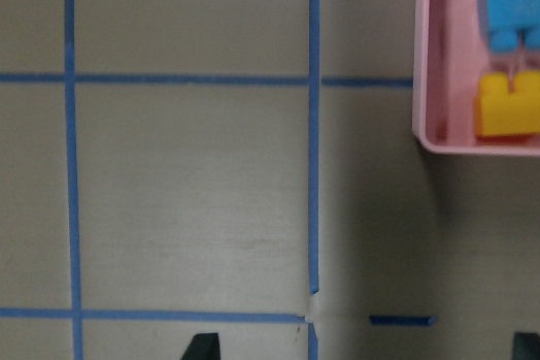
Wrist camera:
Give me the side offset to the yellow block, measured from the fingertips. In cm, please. right by 15.8 cm
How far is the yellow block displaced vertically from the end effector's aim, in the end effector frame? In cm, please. up by 7.7 cm
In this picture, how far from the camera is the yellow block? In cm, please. approx. 43.4 cm
